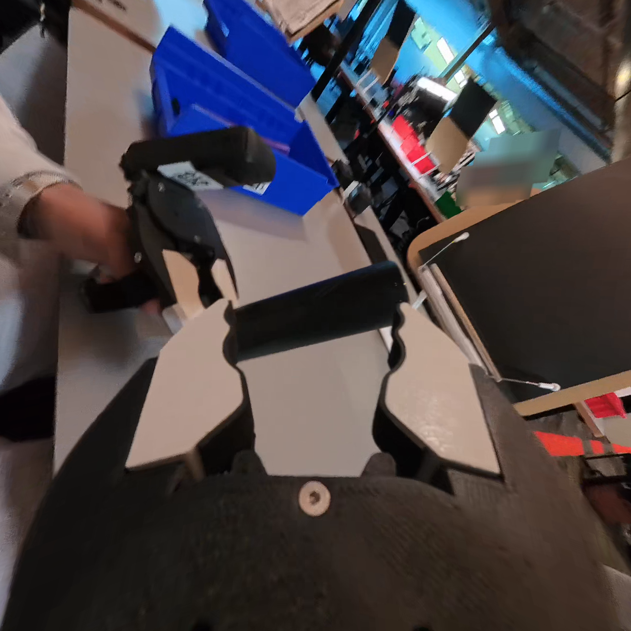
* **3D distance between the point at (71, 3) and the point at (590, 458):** 237.4 inches
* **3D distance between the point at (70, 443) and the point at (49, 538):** 8.2 inches
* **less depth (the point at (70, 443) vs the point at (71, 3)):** the point at (70, 443)
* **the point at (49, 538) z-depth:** 1.9 inches
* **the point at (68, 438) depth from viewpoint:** 7.8 inches
